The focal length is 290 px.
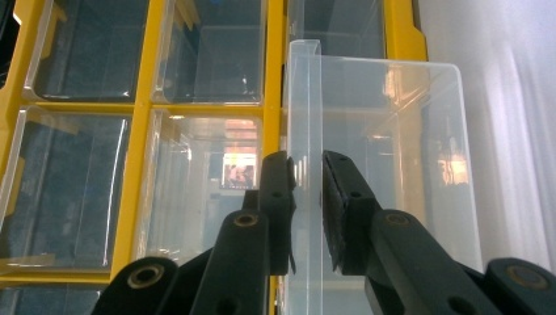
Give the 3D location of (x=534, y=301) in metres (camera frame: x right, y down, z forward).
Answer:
(0.044, 0.024, 0.048)

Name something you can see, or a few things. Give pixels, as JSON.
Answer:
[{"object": "drawer", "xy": [394, 164]}]

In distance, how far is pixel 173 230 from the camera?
0.20 meters

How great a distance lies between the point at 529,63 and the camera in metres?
0.12

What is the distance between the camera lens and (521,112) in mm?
127

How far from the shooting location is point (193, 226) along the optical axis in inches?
7.93

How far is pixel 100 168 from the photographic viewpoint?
8.03 inches

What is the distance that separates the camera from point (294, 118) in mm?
97

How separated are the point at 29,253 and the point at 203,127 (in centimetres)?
14.4

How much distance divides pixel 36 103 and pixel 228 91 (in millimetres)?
141

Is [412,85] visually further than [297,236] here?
Yes

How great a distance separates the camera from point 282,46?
0.710 feet

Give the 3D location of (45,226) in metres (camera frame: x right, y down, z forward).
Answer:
(-0.161, 0.047, 0.195)

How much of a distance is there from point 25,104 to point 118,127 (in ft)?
0.22

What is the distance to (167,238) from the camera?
0.647ft

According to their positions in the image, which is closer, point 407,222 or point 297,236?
point 407,222

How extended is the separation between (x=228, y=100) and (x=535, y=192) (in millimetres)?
183

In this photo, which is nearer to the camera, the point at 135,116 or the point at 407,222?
the point at 407,222
